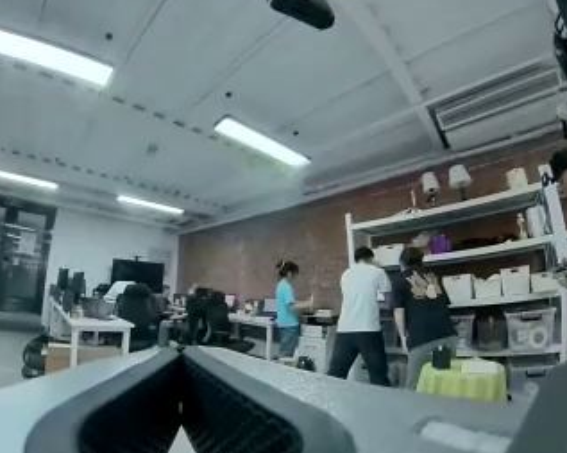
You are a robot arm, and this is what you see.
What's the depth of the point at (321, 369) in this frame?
The camera is 3.18 m from the point at (321, 369).
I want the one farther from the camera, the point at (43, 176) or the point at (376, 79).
My answer is the point at (43, 176).
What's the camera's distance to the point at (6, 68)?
Somewhere near 1.27 m.
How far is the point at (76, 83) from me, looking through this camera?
Roughly 1.73 m.
